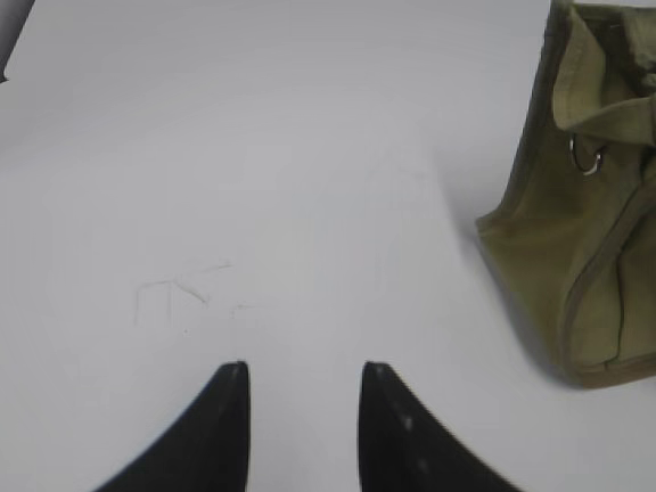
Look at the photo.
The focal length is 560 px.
Taken left-right from the claw, the bag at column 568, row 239 is located 17.5 centimeters to the right.
Along the gripper's pointing direction, the bag lies ahead of the fingertips by 24.7 centimeters.
